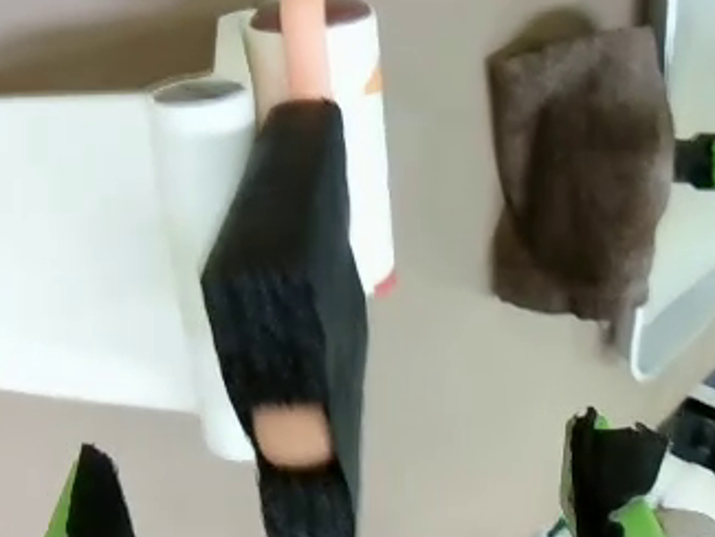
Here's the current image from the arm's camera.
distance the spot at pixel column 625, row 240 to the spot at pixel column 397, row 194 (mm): 124
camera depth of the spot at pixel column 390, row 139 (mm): 359
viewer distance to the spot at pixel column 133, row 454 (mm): 315
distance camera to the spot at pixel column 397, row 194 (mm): 375
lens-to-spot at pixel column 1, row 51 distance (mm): 223
